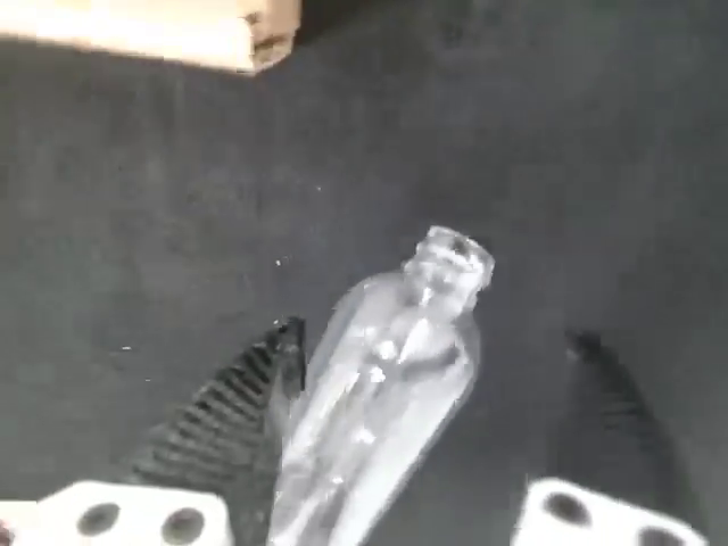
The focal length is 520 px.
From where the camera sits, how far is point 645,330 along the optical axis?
16.0 cm

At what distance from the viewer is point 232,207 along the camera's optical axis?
14.7 cm

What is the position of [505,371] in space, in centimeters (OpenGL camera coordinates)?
(4.9, -3.3, -16.9)

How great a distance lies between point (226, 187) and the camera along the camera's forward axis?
144 mm

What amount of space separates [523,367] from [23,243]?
0.16 metres

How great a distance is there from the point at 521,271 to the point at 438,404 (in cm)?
5.1

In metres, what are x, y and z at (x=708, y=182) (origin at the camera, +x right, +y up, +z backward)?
(0.094, 0.023, -0.138)

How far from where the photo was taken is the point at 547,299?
0.16 meters

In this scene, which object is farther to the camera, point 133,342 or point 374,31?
point 133,342

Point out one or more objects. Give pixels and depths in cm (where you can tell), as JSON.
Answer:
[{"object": "black cloth", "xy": [135, 205], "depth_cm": 14.7}, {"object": "cardboard box", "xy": [171, 33]}, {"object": "uncapped bottle", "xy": [382, 394]}]

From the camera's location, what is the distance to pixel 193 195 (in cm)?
14.5

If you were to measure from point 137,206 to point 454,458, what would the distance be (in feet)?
0.45

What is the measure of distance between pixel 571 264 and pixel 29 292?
165mm

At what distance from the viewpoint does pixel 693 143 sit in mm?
134

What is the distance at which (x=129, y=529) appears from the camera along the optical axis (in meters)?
0.07

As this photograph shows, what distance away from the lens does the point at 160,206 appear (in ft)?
0.48

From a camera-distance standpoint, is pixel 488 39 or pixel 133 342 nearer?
pixel 488 39
